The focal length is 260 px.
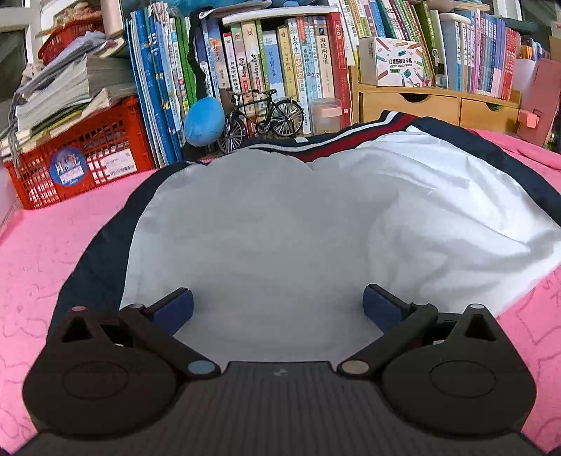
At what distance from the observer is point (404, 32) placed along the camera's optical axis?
37.4 centimetres

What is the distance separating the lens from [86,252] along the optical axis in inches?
6.45

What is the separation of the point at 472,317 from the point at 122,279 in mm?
187

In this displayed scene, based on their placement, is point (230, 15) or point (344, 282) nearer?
point (344, 282)

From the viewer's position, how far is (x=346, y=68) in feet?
1.20

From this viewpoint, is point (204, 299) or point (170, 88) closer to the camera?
point (204, 299)

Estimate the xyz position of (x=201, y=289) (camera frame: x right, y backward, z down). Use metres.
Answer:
(-0.044, -0.139, 0.034)

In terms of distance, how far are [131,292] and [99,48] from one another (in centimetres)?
38.6

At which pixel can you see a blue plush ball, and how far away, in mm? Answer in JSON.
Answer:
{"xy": [203, 121], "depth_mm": 354}

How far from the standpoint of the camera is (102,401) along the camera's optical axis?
41 millimetres

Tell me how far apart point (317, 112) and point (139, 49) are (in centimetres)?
31.6

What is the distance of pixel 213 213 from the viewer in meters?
0.18

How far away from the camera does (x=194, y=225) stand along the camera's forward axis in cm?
17.0

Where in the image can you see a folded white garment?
[280, 224]

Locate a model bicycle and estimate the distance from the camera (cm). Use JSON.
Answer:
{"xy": [261, 116], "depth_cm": 41.0}

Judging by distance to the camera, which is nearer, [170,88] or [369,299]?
[369,299]

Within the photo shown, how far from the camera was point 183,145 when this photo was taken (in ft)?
1.30

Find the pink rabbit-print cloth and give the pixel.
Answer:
[46,253]

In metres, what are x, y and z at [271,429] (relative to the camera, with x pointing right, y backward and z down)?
(-0.002, -0.042, 0.040)

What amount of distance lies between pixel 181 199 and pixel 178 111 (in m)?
0.26

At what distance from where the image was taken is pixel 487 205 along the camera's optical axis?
0.570 ft
